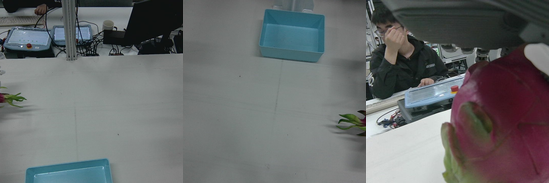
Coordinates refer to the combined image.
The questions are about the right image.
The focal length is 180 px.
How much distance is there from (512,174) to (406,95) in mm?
660

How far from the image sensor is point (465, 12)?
7.4 centimetres

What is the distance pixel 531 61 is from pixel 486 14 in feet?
0.10

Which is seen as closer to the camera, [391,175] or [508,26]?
[508,26]

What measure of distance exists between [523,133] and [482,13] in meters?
0.06

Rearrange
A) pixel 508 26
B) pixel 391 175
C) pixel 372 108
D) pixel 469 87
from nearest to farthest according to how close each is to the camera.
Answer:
pixel 508 26, pixel 469 87, pixel 391 175, pixel 372 108

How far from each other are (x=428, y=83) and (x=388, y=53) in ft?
0.82

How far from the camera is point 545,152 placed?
8.8cm

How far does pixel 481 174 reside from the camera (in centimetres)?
10.0

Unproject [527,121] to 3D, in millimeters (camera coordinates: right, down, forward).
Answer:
(36, 16, 90)

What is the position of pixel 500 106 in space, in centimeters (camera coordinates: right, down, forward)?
(2.3, 0.8, 9.4)

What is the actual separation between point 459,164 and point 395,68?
89.6cm

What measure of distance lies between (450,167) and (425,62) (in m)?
0.95

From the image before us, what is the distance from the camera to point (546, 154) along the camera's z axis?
8.8 cm

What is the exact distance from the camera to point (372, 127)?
0.69 m

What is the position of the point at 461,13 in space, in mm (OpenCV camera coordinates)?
(2, -33, 74)

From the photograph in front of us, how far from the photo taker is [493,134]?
93mm

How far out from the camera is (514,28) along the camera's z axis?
8.2 centimetres

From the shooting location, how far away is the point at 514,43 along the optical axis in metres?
0.10

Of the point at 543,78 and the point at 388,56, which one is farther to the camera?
the point at 388,56

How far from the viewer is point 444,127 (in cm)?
11.2

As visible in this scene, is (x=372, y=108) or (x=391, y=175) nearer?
(x=391, y=175)

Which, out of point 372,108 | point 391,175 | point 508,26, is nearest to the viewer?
point 508,26
